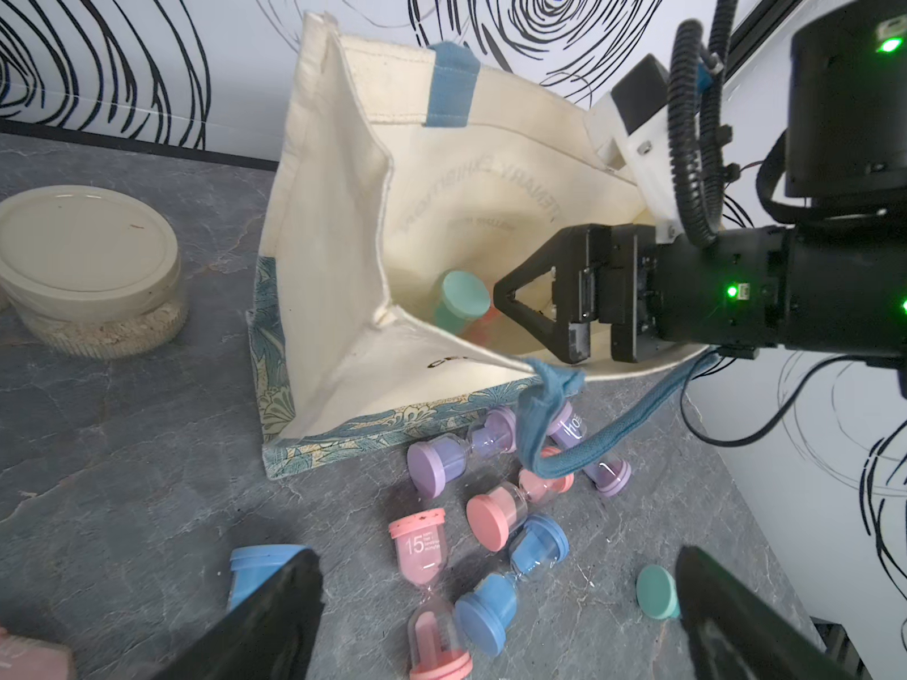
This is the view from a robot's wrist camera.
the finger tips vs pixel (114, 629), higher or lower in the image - Higher.
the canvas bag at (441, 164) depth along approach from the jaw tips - 22.0 cm.
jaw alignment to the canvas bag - 3.7 cm left, 7.3 cm up.
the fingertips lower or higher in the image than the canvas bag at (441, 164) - Lower.
